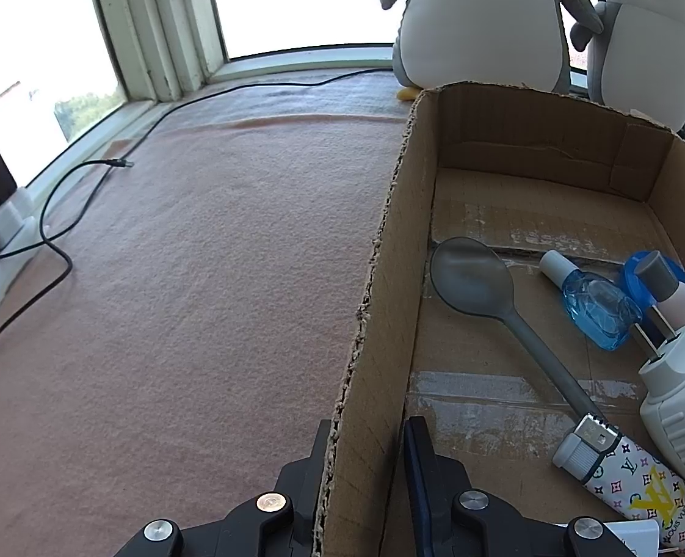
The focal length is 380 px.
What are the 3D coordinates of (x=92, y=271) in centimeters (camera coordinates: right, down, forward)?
(-17.8, -1.2, 22.6)

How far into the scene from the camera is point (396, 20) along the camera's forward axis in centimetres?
41.1

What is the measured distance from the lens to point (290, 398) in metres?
0.14

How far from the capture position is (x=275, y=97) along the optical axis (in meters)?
0.40

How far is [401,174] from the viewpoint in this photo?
0.13 metres

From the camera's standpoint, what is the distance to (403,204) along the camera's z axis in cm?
13.0

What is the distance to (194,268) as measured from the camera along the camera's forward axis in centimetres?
20.7

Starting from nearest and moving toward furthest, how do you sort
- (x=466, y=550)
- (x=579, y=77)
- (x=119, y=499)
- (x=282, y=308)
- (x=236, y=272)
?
(x=466, y=550)
(x=119, y=499)
(x=282, y=308)
(x=236, y=272)
(x=579, y=77)

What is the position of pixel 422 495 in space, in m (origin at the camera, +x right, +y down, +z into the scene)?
(0.018, 0.051, 0.077)

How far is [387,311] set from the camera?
0.10 metres

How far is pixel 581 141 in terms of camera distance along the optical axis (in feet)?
0.64

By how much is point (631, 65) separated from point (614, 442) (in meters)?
0.37

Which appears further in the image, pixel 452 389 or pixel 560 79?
pixel 560 79

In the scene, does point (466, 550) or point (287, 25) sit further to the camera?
point (287, 25)

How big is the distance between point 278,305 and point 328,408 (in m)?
0.06

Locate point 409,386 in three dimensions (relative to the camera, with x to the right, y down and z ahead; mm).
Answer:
(25, 40, 136)

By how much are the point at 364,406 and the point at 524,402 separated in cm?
7.5

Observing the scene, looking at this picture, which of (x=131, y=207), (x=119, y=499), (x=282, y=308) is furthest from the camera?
(x=131, y=207)

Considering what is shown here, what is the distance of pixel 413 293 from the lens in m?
0.15

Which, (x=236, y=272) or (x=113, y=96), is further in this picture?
(x=113, y=96)

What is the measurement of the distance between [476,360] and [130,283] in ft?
0.66

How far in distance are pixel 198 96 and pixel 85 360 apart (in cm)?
42.1

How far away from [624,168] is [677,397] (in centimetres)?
17.3
